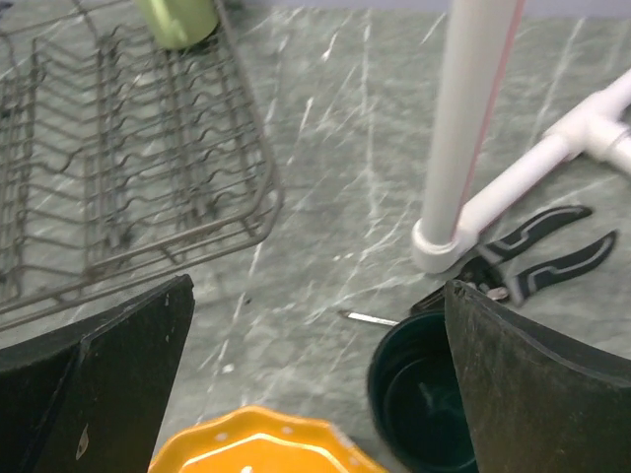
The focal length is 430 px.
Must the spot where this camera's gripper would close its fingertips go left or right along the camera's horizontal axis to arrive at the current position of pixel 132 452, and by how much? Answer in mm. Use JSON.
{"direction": "left", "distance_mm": 46}

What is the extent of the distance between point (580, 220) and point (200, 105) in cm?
39.1

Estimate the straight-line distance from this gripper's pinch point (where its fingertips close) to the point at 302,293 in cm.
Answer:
20.1

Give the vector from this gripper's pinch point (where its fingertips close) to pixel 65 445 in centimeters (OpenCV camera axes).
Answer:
(-4.7, 2.2, -6.7)

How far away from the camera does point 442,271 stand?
328 millimetres

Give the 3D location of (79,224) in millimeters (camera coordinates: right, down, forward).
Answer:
(-226, -12, 416)

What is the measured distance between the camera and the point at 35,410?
74mm

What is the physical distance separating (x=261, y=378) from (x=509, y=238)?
0.22 meters

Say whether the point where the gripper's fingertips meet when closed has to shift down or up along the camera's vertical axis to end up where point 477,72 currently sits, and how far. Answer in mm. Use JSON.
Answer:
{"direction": "up", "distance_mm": 83}

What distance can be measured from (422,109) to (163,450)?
367mm

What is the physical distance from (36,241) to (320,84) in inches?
12.79

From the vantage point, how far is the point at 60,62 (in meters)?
0.55

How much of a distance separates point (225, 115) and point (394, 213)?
0.22 m

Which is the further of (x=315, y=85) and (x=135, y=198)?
(x=315, y=85)

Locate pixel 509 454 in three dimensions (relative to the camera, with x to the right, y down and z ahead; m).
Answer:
(0.043, 0.048, 0.092)

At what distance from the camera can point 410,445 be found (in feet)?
0.91

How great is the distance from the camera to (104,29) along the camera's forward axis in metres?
0.58

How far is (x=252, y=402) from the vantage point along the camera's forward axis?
0.31m

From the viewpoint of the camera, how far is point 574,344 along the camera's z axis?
0.09 meters

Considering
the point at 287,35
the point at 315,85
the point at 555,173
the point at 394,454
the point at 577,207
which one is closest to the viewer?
the point at 394,454

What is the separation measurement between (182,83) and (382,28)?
24.2cm

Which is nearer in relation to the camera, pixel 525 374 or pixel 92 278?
pixel 525 374

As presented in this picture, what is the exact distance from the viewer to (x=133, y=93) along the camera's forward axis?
1.646ft

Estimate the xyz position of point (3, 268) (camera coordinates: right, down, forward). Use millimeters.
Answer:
(-286, 29, 401)

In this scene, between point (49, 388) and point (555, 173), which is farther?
point (555, 173)

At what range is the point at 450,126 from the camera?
0.20 m

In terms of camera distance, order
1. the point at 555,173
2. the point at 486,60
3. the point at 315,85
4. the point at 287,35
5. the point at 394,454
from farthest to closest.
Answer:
the point at 287,35, the point at 315,85, the point at 555,173, the point at 394,454, the point at 486,60
